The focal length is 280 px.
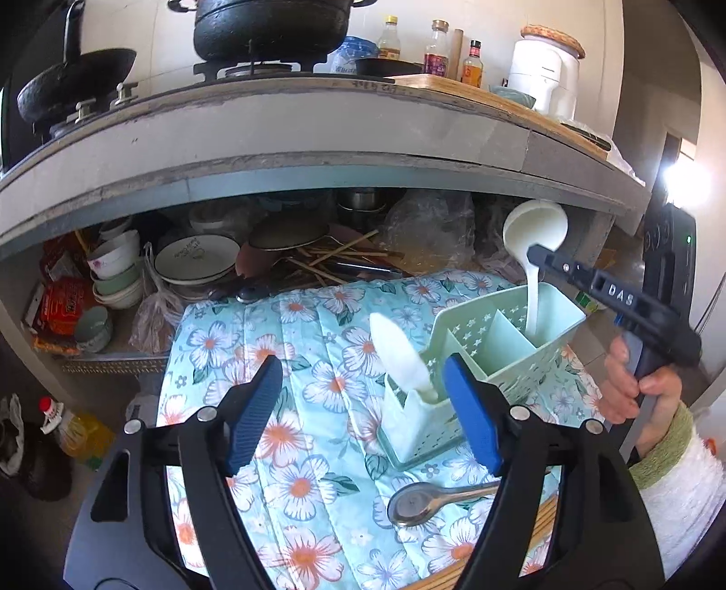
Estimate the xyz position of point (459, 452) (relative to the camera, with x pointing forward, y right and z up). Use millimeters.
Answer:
(231, 94, -162)

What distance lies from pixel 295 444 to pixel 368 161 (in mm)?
276

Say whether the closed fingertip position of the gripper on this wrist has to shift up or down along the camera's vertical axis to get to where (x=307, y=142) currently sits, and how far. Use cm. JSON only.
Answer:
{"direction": "up", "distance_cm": 15.8}

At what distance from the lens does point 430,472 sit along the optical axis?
0.22 m

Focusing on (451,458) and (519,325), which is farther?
(519,325)

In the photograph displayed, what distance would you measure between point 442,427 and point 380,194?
67.7 centimetres

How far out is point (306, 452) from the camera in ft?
0.75

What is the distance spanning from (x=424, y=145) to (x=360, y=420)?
28.0 centimetres

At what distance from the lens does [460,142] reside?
24.2 centimetres

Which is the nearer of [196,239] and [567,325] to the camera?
[567,325]

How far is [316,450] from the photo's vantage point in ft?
0.76

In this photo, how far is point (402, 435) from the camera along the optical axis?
189mm

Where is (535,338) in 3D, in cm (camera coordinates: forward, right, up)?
(25.3, 18.1, -5.3)

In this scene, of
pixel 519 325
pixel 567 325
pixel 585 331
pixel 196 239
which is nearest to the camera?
pixel 567 325

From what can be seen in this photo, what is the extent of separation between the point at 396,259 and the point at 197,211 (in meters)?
0.53

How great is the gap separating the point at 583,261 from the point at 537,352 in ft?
1.96

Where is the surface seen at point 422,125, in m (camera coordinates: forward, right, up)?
(0.223, 0.053, 0.152)

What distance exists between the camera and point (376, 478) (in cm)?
21.7

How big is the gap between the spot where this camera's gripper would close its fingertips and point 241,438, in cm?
7.1

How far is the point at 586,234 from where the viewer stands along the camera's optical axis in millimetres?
500

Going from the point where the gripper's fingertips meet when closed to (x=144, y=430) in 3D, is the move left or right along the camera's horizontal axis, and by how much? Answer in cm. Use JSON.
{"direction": "left", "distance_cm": 7.3}

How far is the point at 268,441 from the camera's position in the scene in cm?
22.9

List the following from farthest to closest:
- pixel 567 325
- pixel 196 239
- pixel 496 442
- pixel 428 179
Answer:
1. pixel 196 239
2. pixel 428 179
3. pixel 567 325
4. pixel 496 442

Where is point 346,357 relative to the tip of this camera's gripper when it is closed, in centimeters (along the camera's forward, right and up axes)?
(18.9, -2.1, -4.5)

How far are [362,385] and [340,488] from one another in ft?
0.39

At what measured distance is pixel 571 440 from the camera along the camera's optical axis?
6.1 centimetres

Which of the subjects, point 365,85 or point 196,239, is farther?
point 196,239
